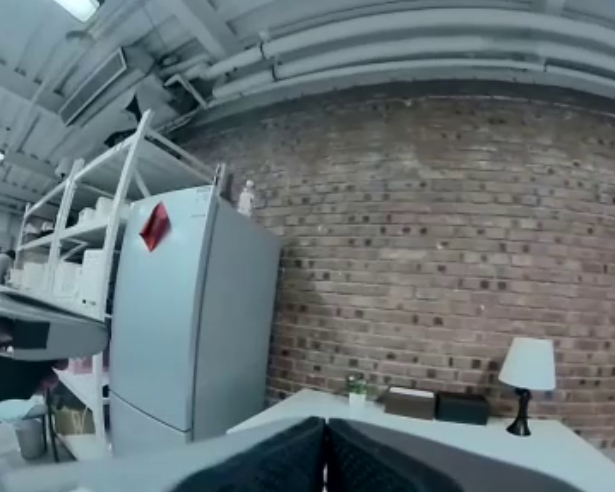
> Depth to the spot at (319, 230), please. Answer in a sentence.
The spot at (319, 230) sits 139.8 cm from the camera.
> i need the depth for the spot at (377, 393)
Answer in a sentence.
In this image, the depth of the spot at (377, 393) is roughly 104.6 cm.
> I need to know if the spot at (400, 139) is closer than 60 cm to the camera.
no
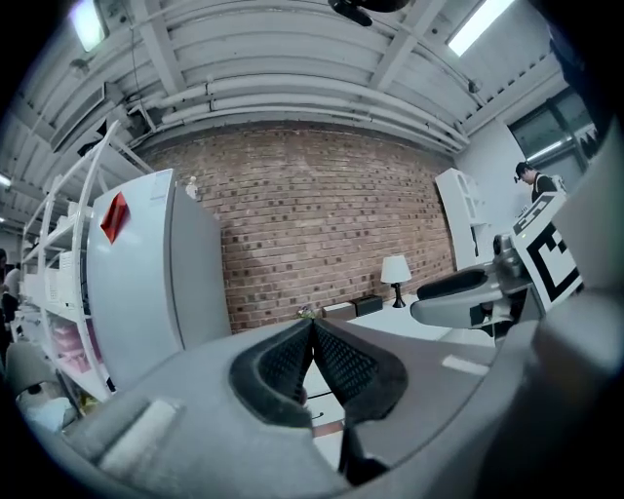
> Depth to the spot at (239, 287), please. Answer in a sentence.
The spot at (239, 287) sits 93.2 cm from the camera.
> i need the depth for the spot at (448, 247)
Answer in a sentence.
In this image, the depth of the spot at (448, 247) is roughly 138.0 cm.
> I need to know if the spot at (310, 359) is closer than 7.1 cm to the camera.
no
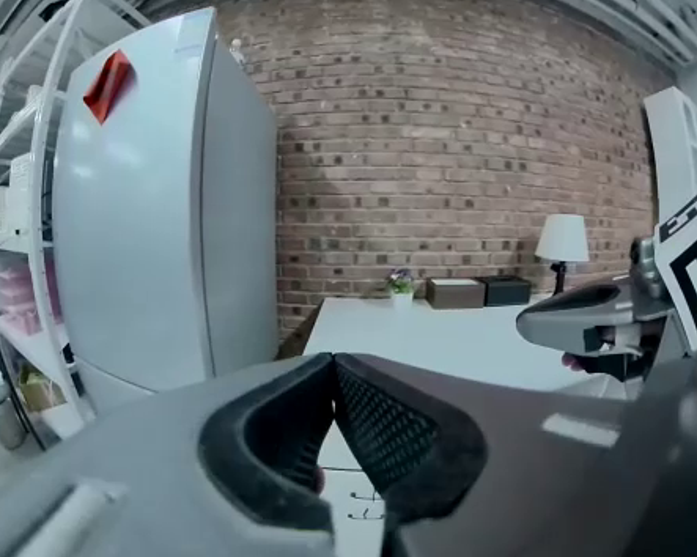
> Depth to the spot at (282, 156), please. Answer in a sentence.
The spot at (282, 156) sits 90.4 cm from the camera.
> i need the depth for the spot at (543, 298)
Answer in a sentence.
In this image, the depth of the spot at (543, 298) is roughly 94.4 cm.
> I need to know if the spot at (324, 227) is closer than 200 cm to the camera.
yes
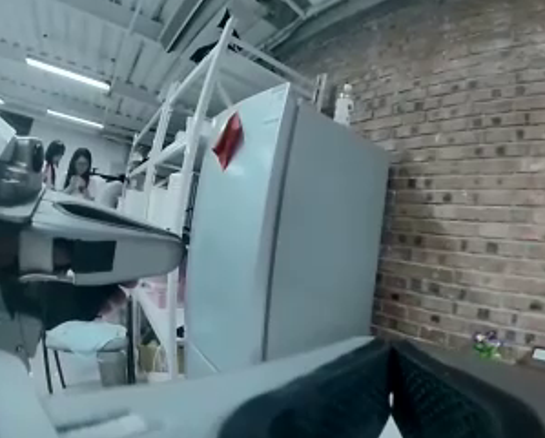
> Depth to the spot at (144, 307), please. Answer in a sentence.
The spot at (144, 307) sits 160.6 cm from the camera.
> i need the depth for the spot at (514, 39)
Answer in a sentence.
In this image, the depth of the spot at (514, 39) is roughly 66.9 cm.
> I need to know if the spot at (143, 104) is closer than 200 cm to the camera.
no
